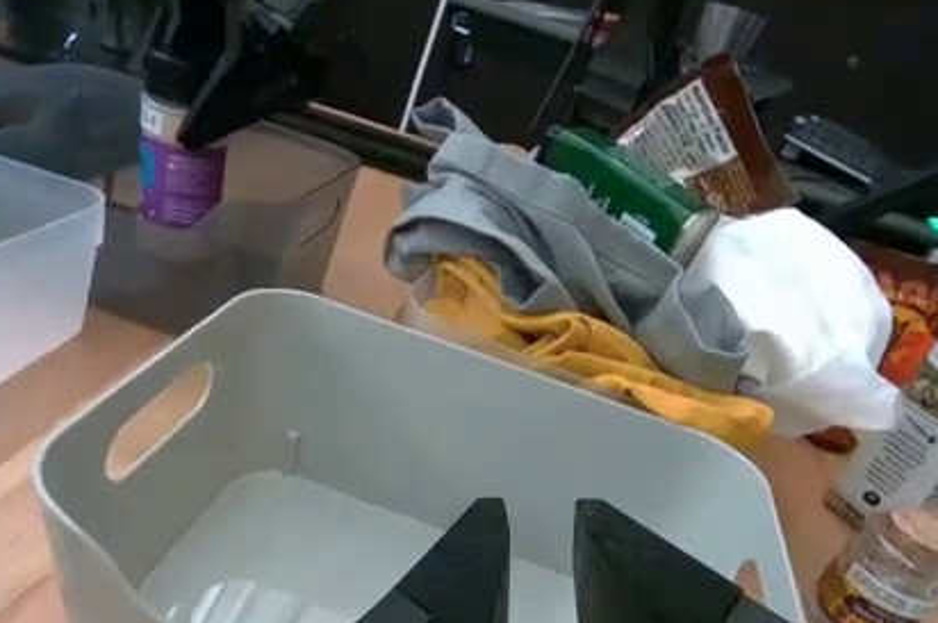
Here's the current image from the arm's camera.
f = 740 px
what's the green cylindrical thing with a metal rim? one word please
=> can
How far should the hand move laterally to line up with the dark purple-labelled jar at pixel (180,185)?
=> Left: 16.6 cm.
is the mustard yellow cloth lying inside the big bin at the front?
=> no, the yellow cloth is behind that bin, in the pile with the grey cloth.
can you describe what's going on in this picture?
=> a gripper with two black fingers is over a pale grey bin with cut-out handles, on a wooden surface. behind it is a heap of grey, yellow and white fabric with a green can and a brown packet. there are more plastic containers on the left and some food packaging on the right.
